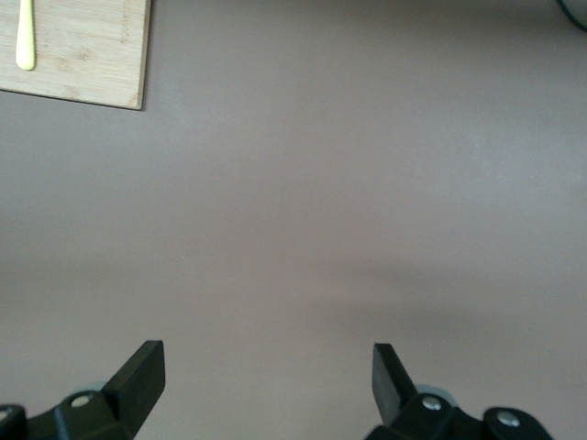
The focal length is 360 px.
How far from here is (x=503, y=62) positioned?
0.545 m

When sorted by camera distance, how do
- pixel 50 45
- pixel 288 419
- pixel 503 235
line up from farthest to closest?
1. pixel 288 419
2. pixel 503 235
3. pixel 50 45

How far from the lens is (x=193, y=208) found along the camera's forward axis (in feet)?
1.850

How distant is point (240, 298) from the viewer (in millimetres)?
588

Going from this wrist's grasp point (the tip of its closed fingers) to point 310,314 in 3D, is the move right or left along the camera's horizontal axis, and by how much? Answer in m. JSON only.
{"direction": "right", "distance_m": 0.035}

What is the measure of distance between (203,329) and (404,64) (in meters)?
0.533

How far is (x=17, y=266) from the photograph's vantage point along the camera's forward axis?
56.9 centimetres

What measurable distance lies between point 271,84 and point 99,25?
261 millimetres

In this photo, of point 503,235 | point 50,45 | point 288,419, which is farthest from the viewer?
point 288,419

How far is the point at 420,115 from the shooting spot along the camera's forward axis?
55.3 centimetres

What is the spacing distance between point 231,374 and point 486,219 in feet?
1.644

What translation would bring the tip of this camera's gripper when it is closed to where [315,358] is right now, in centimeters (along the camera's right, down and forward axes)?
(4.4, 17.6, 44.3)

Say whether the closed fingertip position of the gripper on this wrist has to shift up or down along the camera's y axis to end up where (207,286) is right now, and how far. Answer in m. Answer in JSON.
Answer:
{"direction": "down", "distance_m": 0.047}

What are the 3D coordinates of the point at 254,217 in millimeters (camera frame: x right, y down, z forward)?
(-66, -6, 569)

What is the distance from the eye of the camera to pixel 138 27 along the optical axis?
0.511m

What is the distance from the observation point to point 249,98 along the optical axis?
54.2 centimetres

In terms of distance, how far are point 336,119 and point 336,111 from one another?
0.041ft

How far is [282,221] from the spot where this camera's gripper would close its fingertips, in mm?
412

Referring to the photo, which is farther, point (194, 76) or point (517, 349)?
point (517, 349)

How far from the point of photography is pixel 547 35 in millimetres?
541

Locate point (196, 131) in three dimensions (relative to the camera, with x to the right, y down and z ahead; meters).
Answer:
(-0.153, -0.139, 0.547)

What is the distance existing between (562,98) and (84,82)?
735 millimetres

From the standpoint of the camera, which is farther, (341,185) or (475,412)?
(475,412)

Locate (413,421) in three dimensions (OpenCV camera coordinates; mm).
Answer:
(33, 56, 99)

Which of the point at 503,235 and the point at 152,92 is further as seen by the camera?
the point at 503,235

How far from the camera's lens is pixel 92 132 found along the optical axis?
1.780 feet

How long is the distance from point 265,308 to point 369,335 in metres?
0.182
